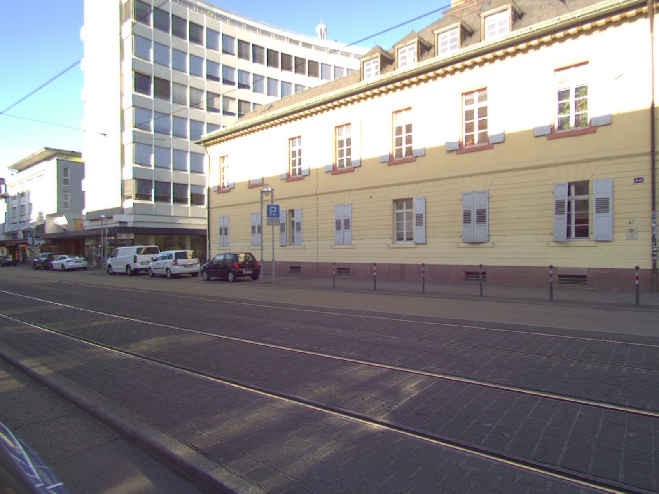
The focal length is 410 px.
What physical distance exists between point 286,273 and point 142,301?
38.6ft

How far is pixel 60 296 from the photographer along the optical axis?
14369mm

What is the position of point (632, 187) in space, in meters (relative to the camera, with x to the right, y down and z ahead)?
(9.77, -1.86, 12.84)

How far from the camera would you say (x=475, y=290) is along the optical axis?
14224mm

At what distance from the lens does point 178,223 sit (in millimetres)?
41071

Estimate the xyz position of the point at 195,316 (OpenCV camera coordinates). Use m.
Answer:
(-2.91, 1.47, 9.08)

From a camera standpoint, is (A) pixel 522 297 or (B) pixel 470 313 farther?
(A) pixel 522 297

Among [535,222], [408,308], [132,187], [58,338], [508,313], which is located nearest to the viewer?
[58,338]

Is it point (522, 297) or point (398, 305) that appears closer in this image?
point (398, 305)

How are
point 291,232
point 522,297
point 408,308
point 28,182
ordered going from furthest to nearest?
1. point 28,182
2. point 291,232
3. point 522,297
4. point 408,308

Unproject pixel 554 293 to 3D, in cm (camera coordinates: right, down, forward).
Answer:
(717, 143, 1277)

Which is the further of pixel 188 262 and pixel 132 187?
pixel 132 187

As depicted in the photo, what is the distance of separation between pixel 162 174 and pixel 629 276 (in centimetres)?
3803

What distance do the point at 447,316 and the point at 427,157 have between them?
1027cm

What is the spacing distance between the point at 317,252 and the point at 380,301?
10.1 meters

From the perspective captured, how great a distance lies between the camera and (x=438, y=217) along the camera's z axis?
57.0 feet

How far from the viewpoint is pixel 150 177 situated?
39182mm

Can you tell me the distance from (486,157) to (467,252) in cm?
372

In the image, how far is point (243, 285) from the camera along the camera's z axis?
63.8 feet

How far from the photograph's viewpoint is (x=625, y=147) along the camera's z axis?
42.5ft

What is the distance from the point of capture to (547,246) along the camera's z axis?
47.6 ft

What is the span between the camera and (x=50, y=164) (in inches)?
2081

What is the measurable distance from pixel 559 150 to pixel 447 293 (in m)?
6.45
